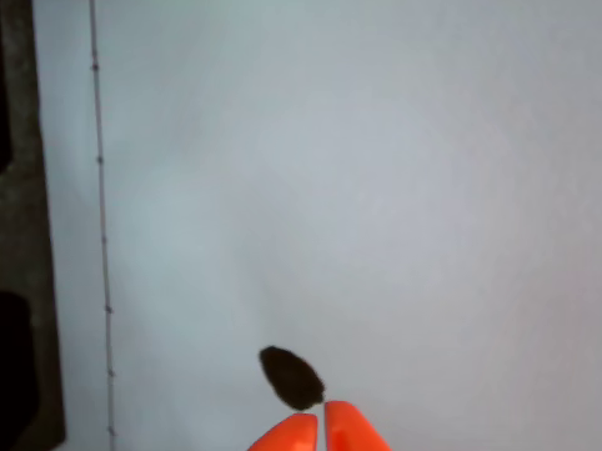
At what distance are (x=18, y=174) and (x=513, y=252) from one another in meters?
0.205

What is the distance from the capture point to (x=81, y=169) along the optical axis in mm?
189

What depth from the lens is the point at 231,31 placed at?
0.120 m

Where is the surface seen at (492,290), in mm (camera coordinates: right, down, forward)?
(40, 14, 90)

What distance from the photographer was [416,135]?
93 mm

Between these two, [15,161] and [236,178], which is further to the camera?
[15,161]

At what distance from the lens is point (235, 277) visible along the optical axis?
0.145 meters

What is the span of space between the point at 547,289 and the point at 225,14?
0.104m

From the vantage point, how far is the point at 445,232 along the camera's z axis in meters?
0.094

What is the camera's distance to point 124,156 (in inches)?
6.65

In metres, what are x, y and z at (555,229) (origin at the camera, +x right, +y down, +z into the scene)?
(0.047, 0.001, 0.080)

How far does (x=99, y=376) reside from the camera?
22.0cm

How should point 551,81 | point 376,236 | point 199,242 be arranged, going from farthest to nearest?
point 199,242 > point 376,236 > point 551,81

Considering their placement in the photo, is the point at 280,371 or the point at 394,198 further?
the point at 280,371

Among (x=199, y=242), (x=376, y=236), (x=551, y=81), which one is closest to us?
(x=551, y=81)

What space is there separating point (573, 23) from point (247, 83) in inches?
3.06

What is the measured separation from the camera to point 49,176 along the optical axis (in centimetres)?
20.6

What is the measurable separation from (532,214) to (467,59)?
0.106 ft

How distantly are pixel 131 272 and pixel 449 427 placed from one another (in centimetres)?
13.6

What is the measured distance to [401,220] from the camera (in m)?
0.101

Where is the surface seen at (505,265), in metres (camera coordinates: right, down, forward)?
(0.042, 0.008, 0.088)

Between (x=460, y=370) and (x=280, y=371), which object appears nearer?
(x=460, y=370)

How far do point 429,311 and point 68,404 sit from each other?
235mm
